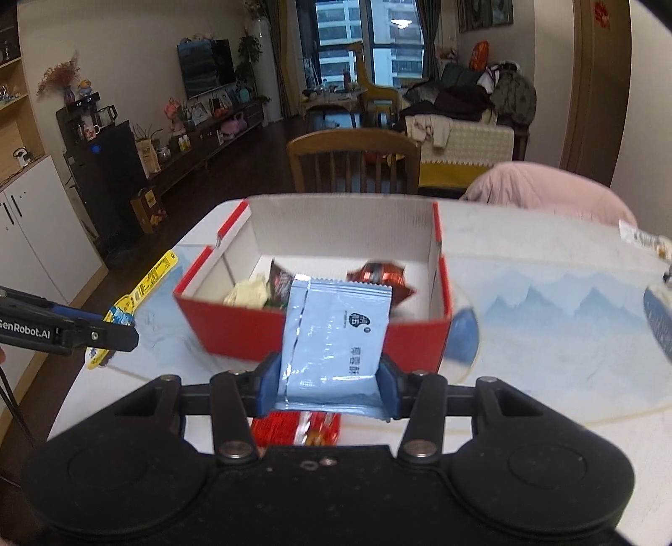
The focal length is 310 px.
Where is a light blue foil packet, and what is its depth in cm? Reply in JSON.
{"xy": [336, 336], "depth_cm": 12.7}
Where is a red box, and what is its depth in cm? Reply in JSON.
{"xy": [235, 332], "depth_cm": 32.3}
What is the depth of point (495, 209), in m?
0.57
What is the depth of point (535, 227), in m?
0.52
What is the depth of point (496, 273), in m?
0.44
